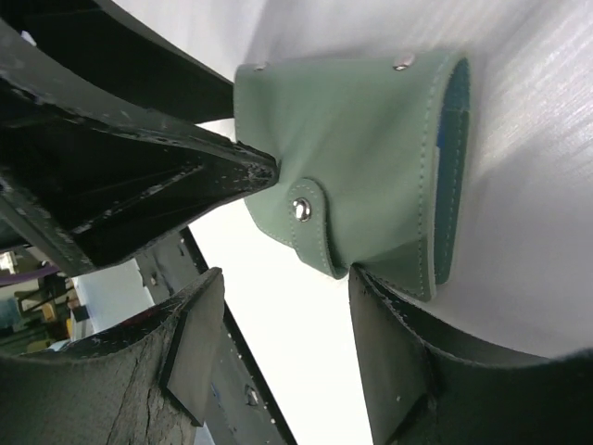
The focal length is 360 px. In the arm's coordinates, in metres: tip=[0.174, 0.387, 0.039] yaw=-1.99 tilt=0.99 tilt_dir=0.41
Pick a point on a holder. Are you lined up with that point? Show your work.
Holder: at (357, 149)
Where the gripper would land if lowered vertically: (308, 267)
Offset right in the picture ≈ 0.026 m
Offset up in the picture ≈ 0.051 m
Picture right, in the arm's axes = (cos(yaw), sin(yaw)) = (cos(-1.99), sin(-1.99)) = (-0.407, -0.913)
Picture up, in the arm's axes = (-sin(yaw), cos(yaw)) = (0.913, -0.407)
Move = offset right · picture right + offset up · picture up = 0.026 · (-0.407, -0.913) + 0.051 · (0.913, -0.407) = (0.036, -0.044) m
Goal = tip + move = (0.174, 0.387) + (0.036, -0.044) = (0.210, 0.343) m
Distance to move = √(0.036² + (-0.044)²) = 0.057 m
Lined up (within 0.02 m)? 0.057 ≥ 0.02, so no
